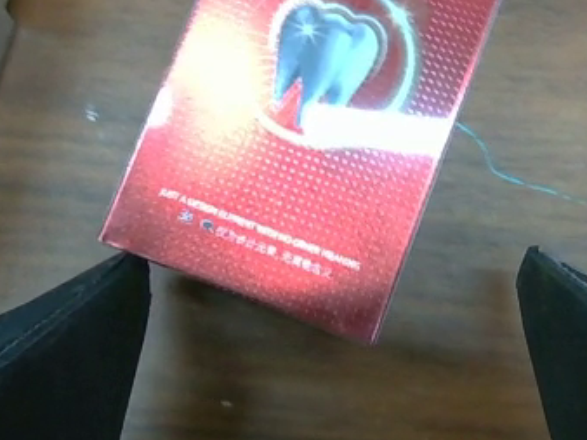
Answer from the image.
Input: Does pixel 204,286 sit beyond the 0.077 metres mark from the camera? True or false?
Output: True.
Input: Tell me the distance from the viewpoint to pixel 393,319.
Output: 0.164 metres, roughly.
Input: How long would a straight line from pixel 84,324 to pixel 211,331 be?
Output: approx 0.053 metres
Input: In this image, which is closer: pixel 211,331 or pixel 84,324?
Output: Pixel 84,324, by the look of it.
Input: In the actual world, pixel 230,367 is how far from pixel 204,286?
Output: My estimate is 0.021 metres.
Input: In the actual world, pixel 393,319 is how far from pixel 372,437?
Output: About 0.028 metres, straight-line.
